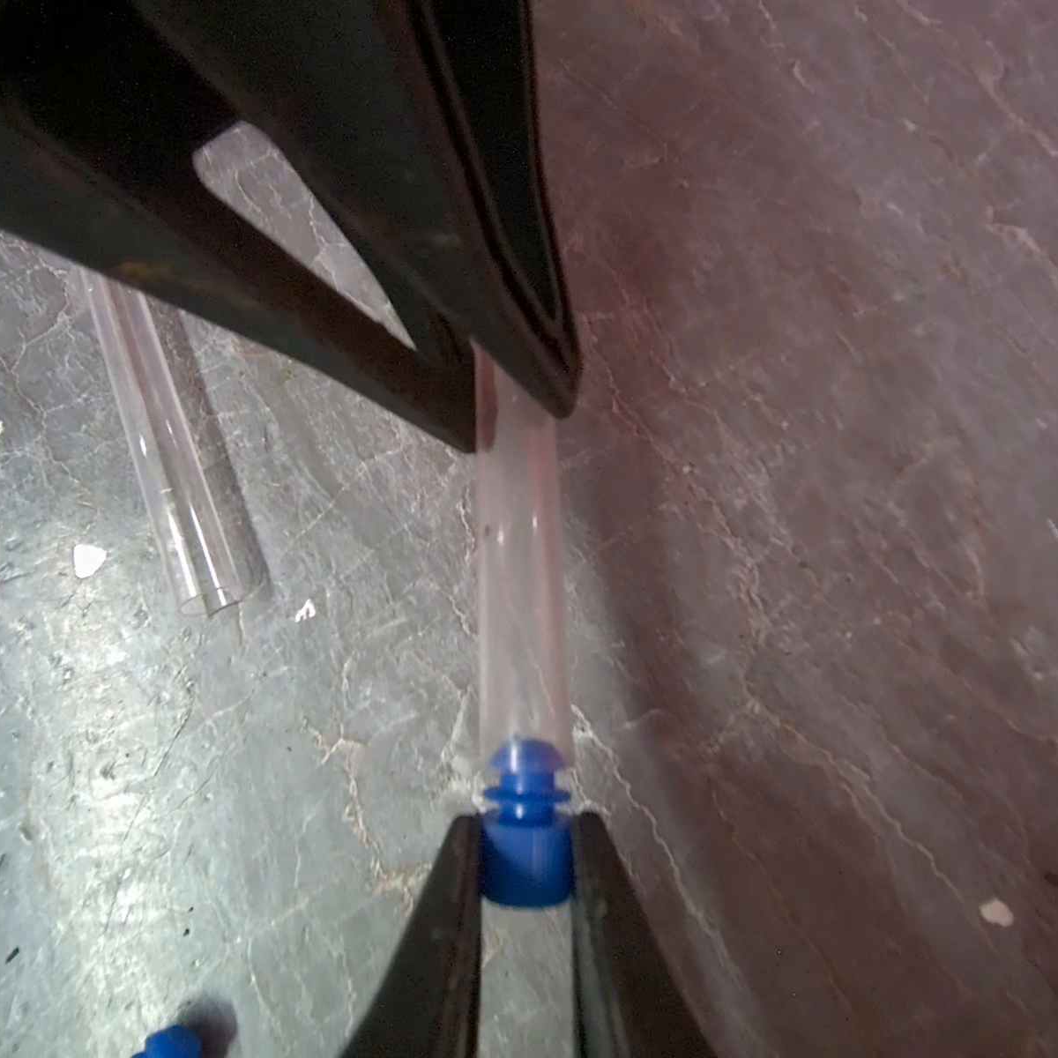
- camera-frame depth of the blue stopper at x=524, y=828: 8.9 cm
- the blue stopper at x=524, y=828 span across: 1.3 cm
